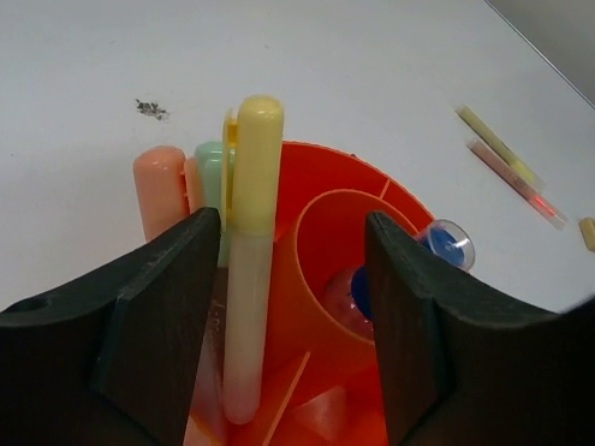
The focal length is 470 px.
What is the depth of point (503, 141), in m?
0.500
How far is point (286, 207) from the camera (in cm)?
23.5
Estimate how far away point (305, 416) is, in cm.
21.2
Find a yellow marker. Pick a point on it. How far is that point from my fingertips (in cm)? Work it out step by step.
Where the fingertips would meet: at (289, 218), depth ~ 14.9 cm
Yellow marker: at (477, 126), depth ~ 48.6 cm
Ahead = object depth - fingertip depth = 48.6 - 14.9 = 33.7 cm
Right of the fingertips ~ 18.3 cm
Down from the fingertips ~ -5.6 cm
Distance = sqrt(ahead**2 + right**2 + down**2) = sqrt(33.7**2 + 18.3**2 + (-5.6)**2) = 38.8 cm
